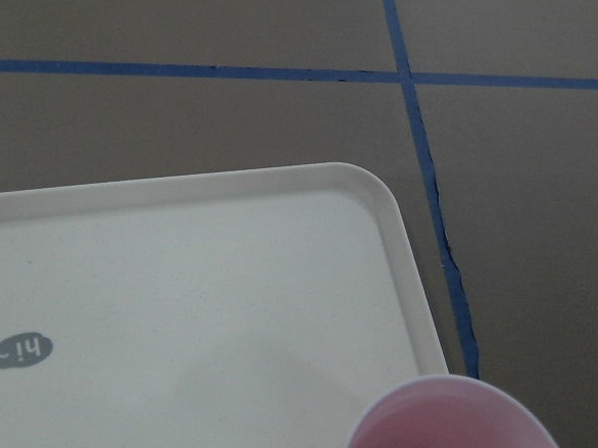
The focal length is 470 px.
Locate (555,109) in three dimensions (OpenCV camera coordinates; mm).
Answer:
(189, -84, 347)

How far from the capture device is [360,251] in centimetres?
27.3

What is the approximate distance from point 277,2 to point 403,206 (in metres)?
0.180

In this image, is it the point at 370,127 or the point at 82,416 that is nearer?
the point at 82,416

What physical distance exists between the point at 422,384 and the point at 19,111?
26.6 centimetres

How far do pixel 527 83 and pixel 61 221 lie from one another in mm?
330

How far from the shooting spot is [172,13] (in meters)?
0.330

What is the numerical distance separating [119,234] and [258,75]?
0.460ft

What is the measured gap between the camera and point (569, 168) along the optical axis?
1.068ft

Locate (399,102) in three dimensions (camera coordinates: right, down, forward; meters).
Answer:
(0.069, -0.084, 0.327)

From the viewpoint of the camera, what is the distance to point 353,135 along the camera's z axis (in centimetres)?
31.0

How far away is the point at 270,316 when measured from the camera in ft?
0.819

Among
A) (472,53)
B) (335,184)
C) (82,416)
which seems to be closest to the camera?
(82,416)

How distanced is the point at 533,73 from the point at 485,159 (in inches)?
3.85

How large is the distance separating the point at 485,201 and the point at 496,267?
0.149ft

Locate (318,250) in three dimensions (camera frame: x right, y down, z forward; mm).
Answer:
(11, 15, 270)

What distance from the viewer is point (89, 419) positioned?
217 millimetres

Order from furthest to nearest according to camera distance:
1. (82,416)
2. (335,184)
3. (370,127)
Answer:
1. (370,127)
2. (335,184)
3. (82,416)

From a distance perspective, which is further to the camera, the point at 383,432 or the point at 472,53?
the point at 472,53

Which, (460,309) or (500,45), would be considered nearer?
(460,309)

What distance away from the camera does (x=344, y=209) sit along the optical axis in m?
0.283

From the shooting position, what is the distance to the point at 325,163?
0.283 meters

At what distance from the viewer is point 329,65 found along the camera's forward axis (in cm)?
33.2
